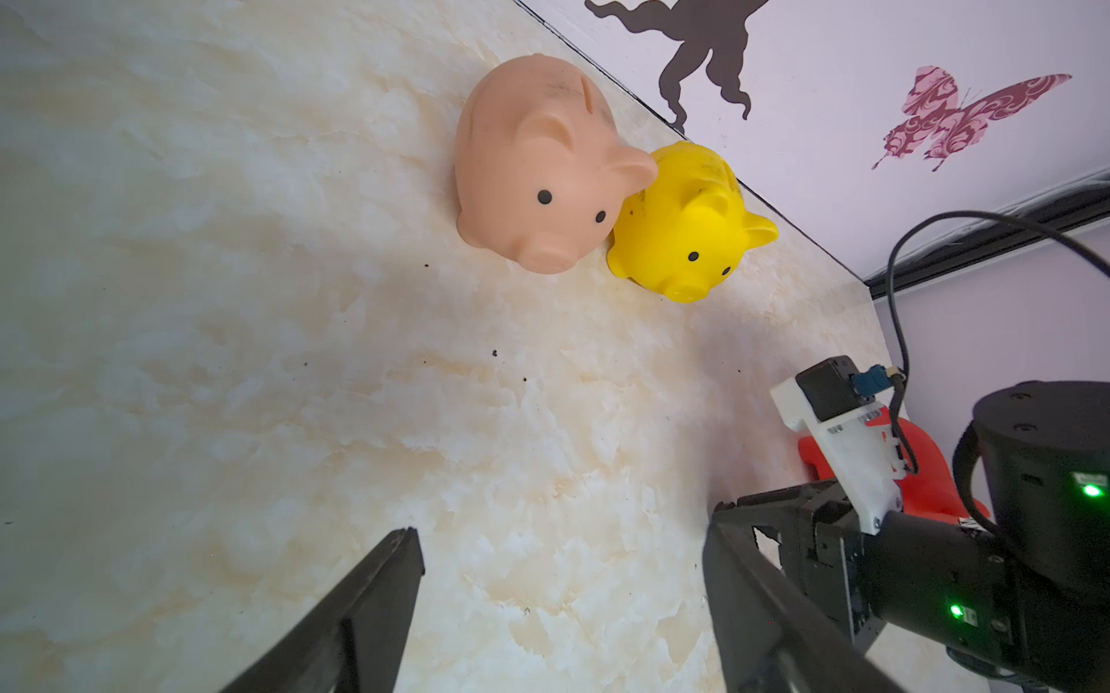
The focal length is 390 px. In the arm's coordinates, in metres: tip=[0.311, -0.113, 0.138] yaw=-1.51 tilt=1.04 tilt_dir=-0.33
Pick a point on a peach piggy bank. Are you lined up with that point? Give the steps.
Peach piggy bank: at (549, 174)
Spot straight below the gripper: (418, 543)
Error right in the image ~ 0.016 m
Error up in the image ~ 0.156 m
Image right, in the arm's axes = (cos(yaw), sin(yaw)) = (cos(-1.51), sin(-1.51)) = (0.061, -0.998)
Image up, in the arm's axes = (-sin(yaw), cos(yaw)) = (0.998, 0.061)
Move = error right * image right + error up * image up = 0.016 * (0.061, -0.998) + 0.156 * (0.998, 0.061) = (0.157, -0.006) m
Target = tip + move = (0.311, -0.113) + (0.157, -0.006) = (0.468, -0.119) m
Length of the move = sqrt(0.157**2 + (-0.006)**2) = 0.157 m
Lined up (within 0.02 m)? 0.157 >= 0.02, so no
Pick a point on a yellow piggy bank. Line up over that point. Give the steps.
Yellow piggy bank: at (684, 232)
Spot straight below the gripper: (418, 543)
Error right in the image ~ 0.132 m
Error up in the image ~ 0.181 m
Image right, in the arm's axes = (cos(yaw), sin(yaw)) = (cos(-1.51), sin(-1.51)) = (0.061, -0.998)
Image up, in the arm's axes = (-sin(yaw), cos(yaw)) = (0.998, 0.061)
Move = error right * image right + error up * image up = 0.132 * (0.061, -0.998) + 0.181 * (0.998, 0.061) = (0.189, -0.121) m
Target = tip + move = (0.311, -0.113) + (0.189, -0.121) = (0.500, -0.234) m
Length of the move = sqrt(0.189**2 + (-0.121)**2) = 0.224 m
Already lined up (within 0.02 m)? 0.224 >= 0.02, so no
